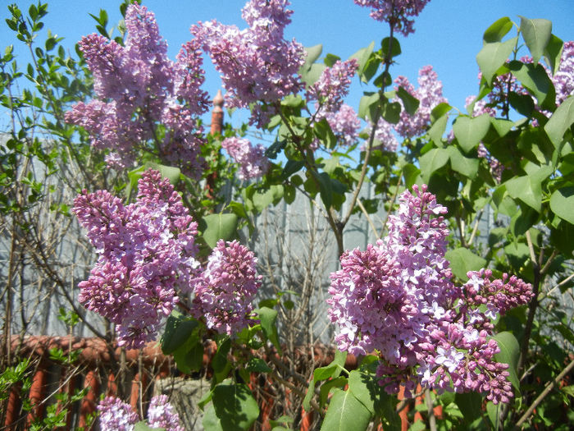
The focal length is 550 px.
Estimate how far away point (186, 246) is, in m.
0.523
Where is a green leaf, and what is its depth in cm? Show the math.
Location: (508, 355)
Opposite edges: (503, 332), (517, 390)
Size in the image = √((517 − 503)² + (390 − 332)²) = 60 px
Actual size ≈ 5.5 cm
Depth = focal length × actual size / size in the image = 550 × 5.5 / 60 = 50.4 cm
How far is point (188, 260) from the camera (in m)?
0.519
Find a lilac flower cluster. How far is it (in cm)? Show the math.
Location: (422, 307)
Opposite edges: (371, 246), (498, 402)
Size in the image = √((498 − 371)² + (402 − 246)²) = 201 px
Actual size ≈ 16.0 cm
Depth = focal length × actual size / size in the image = 550 × 16.0 / 201 = 43.8 cm
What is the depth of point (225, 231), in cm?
62.7
